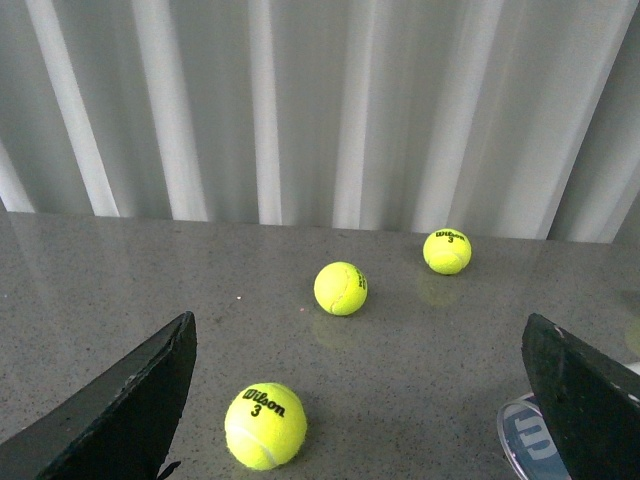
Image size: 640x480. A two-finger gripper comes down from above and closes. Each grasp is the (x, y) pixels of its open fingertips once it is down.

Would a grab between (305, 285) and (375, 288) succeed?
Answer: Yes

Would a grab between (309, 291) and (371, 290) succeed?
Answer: Yes

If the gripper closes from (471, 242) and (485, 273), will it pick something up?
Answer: No

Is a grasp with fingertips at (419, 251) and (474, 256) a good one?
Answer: Yes

